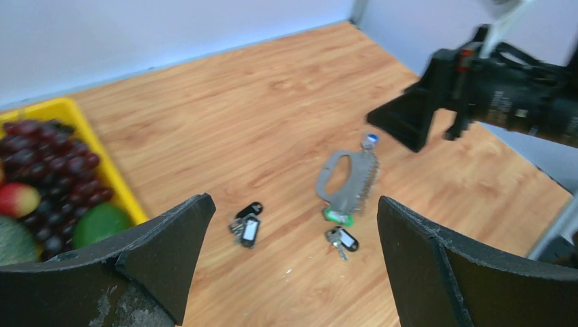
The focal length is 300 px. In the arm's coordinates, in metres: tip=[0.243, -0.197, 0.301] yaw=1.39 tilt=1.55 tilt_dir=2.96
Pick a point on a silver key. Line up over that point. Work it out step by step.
Silver key: at (334, 233)
Going straight down, the gripper lands at: (260, 315)
Gap right in the picture ≈ 0.105 m
Gap up in the picture ≈ 0.121 m
Picture right, in the arm's axes = (cos(yaw), sin(yaw)) = (cos(1.39), sin(1.39)) = (0.180, 0.984)
Picture up, in the arm's axes = (-sin(yaw), cos(yaw)) = (-0.984, 0.180)
Move = gap right × picture right + gap up × picture up = 0.105 × (0.180, 0.984) + 0.121 × (-0.984, 0.180) = (-0.100, 0.125) m
Goal = tip + move = (0.243, -0.197) + (-0.100, 0.125) = (0.143, -0.072) m
Distance to move = √((-0.100)² + 0.125²) = 0.160 m
Lined up before the move (within 0.02 m)? 0.160 ≥ 0.02, so no
